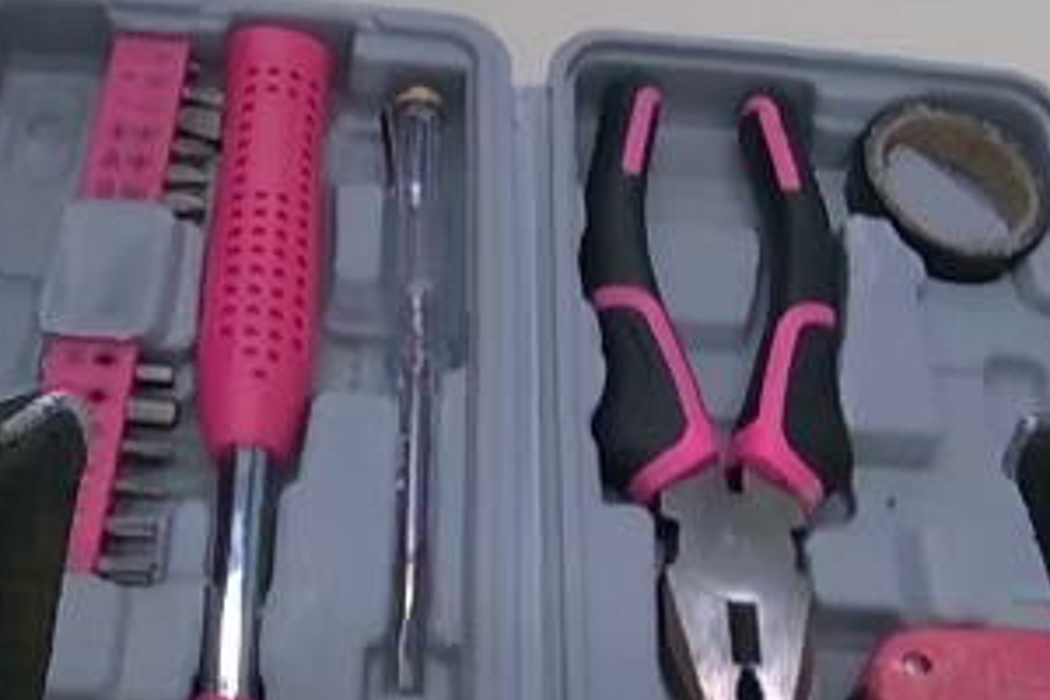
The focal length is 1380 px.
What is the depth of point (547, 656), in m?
0.231
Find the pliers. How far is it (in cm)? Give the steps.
Position in the image: (736, 498)
Opposite edges: (595, 443), (844, 434)
Size in the image = √((844 − 595)² + (443 − 434)²) = 249 px
Actual size ≈ 4.7 cm
Distance from the camera = focal length × actual size ÷ size in the image = 1380 × 4.7 ÷ 249 = 26.0 cm
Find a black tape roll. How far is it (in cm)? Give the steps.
Position in the image: (953, 138)
Opposite edges: (873, 124), (1027, 251)
Size in the image = √((1027 − 873)² + (251 − 124)²) = 200 px
Actual size ≈ 4.3 cm
Distance from the camera = focal length × actual size ÷ size in the image = 1380 × 4.3 ÷ 200 = 29.7 cm
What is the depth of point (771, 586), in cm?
24.3
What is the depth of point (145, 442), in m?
0.250
